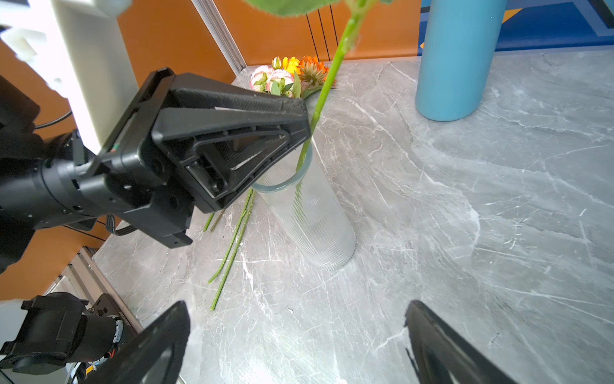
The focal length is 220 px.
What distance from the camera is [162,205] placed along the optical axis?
11.9 centimetres

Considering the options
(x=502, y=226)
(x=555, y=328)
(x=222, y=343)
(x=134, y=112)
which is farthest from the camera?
(x=222, y=343)

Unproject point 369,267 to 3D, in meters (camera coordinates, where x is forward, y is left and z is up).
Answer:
(0.319, -0.087, -0.100)

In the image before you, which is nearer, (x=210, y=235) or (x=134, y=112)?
(x=134, y=112)

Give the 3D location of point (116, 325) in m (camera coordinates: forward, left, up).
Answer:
(0.389, 0.347, -0.228)

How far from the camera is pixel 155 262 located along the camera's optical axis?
0.456m

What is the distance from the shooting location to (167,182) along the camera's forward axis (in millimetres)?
123

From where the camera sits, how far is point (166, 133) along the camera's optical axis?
0.107m

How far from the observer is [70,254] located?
1.814 ft

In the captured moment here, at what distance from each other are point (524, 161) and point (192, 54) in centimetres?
85.3

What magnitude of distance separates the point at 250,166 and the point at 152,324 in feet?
0.303

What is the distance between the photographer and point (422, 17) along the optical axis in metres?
0.473

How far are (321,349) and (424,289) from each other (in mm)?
149

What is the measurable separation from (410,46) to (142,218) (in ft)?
2.078

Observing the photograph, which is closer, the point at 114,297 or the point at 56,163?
the point at 56,163

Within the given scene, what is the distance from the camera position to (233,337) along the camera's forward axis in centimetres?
33.0

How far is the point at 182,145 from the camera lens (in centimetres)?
11.6

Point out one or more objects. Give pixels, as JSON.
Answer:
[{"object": "clear vase", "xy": [317, 217]}]
